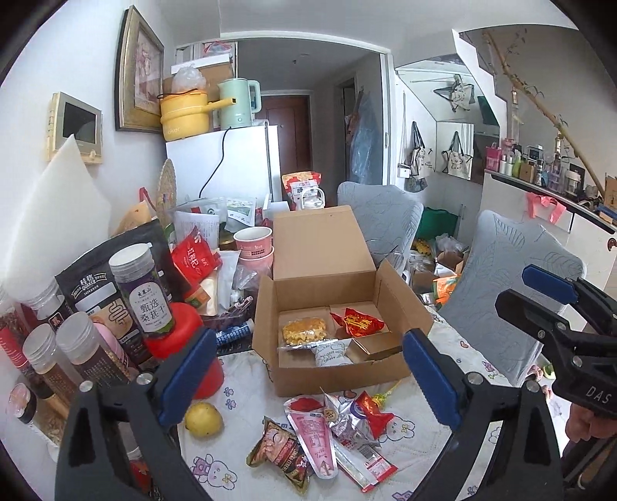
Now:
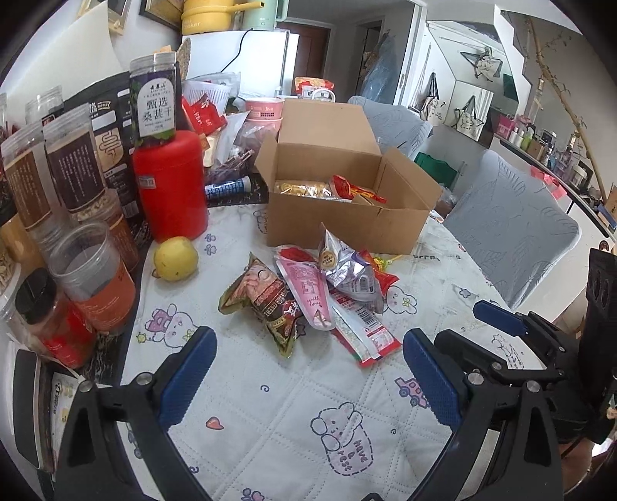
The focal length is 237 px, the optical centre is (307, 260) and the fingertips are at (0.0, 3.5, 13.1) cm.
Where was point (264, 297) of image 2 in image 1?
[280, 458]
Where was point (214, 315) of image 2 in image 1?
[244, 466]
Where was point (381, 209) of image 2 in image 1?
[374, 360]
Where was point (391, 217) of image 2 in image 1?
[385, 363]
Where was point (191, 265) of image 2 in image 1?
[217, 427]
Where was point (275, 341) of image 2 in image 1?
[293, 483]
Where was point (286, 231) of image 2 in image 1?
[293, 390]
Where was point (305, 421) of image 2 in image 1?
out of view
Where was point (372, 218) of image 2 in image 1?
[367, 368]
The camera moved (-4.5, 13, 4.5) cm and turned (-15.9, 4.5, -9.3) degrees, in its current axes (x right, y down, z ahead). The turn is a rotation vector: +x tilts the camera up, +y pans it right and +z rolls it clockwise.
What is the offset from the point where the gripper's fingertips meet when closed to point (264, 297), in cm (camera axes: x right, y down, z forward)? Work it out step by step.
In image 1: (280, 458)
Lens distortion: too large to triangulate
Estimated depth ≈ 22.2 cm
Right of the camera = (x - centre x) * depth / focal length = (264 - 307) * 22.2 / 237 = -4.0 cm
Down from the camera = (y - centre y) * depth / focal length = (297 - 260) * 22.2 / 237 = 3.5 cm
From the fingertips = (right, down, depth) - fingertips = (-4.0, 3.5, 22.2) - (0.0, 3.5, 13.1) = (-4.0, 0.0, 9.1) cm
Between the fingers? no
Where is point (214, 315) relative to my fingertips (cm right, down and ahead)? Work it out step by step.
In image 1: (244, 466)
Lens distortion: too large to triangulate
Estimated depth ≈ 24.3 cm
Right of the camera ≈ -10.3 cm
Down from the camera ≈ 6.0 cm
From the fingertips = (right, down, depth) - fingertips = (-10.3, 6.0, 24.3) - (0.0, 3.5, 13.1) = (-10.3, 2.5, 11.2) cm
Between the fingers? no
